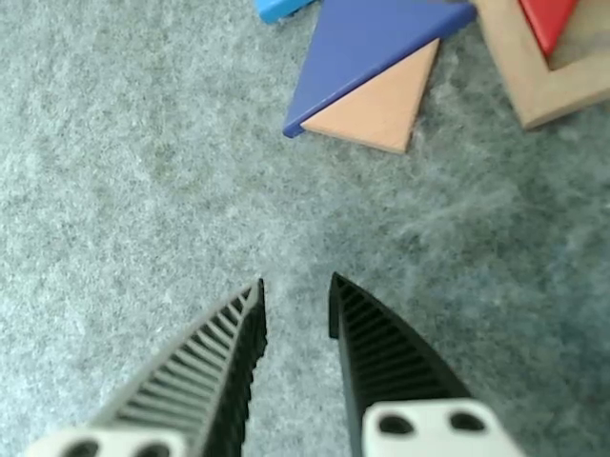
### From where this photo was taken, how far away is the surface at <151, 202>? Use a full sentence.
The depth of the surface at <151, 202> is 7.1 inches.

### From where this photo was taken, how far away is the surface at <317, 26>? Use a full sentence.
The depth of the surface at <317, 26> is 5.6 inches.

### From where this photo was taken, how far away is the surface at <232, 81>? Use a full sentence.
The depth of the surface at <232, 81> is 6.5 inches.

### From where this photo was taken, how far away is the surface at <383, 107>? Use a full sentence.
The depth of the surface at <383, 107> is 5.1 inches.

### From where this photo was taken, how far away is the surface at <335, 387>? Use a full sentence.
The depth of the surface at <335, 387> is 5.6 inches.

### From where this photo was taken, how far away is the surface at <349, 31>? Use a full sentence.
The depth of the surface at <349, 31> is 5.4 inches.

